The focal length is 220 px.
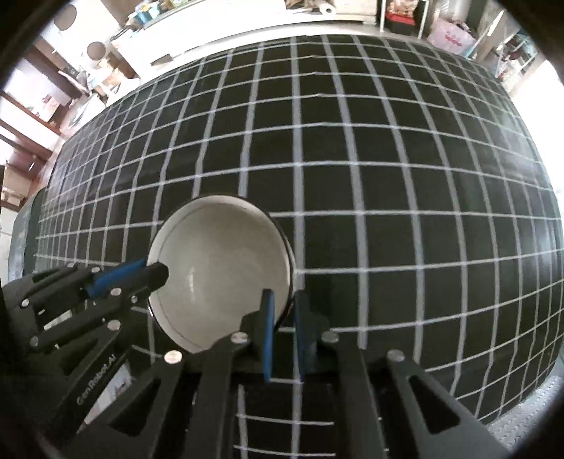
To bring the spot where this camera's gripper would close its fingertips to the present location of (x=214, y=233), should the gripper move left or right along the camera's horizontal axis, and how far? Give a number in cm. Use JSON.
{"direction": "left", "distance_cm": 5.0}

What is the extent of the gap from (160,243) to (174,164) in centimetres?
12.2

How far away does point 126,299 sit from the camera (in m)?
0.097

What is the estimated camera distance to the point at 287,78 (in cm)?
21.7

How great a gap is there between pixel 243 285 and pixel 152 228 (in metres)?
0.139

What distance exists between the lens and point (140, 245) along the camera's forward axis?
0.205m

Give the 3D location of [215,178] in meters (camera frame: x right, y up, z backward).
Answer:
(-0.067, 0.061, -0.202)

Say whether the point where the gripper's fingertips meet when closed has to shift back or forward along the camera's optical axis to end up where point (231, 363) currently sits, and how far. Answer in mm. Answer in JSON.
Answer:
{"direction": "back", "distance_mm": 63}

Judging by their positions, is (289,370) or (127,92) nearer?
(289,370)

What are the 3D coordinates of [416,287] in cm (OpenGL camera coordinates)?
(11.2, -4.0, -15.3)

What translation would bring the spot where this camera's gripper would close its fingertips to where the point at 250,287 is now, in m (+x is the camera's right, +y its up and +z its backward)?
(-0.023, 0.004, -0.012)

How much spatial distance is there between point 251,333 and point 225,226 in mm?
82

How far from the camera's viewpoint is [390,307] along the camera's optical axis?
0.505ft

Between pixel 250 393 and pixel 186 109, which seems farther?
pixel 186 109

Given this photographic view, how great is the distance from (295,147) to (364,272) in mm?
131

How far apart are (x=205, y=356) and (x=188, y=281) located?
3.37 inches

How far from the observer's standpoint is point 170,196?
209mm

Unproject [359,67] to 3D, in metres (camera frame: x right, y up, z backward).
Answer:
(0.102, 0.230, -0.206)

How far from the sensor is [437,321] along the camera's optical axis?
14.3 centimetres

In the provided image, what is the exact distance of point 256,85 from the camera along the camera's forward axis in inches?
8.76

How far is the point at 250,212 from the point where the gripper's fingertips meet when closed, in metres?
0.058

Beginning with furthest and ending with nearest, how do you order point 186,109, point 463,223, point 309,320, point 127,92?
point 127,92
point 186,109
point 463,223
point 309,320

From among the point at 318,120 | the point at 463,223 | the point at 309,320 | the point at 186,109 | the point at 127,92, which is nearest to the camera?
the point at 309,320

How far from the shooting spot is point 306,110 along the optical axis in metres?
0.202

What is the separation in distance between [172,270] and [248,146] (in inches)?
5.52

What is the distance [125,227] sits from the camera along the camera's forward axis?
215 millimetres

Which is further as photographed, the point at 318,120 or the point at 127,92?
the point at 127,92
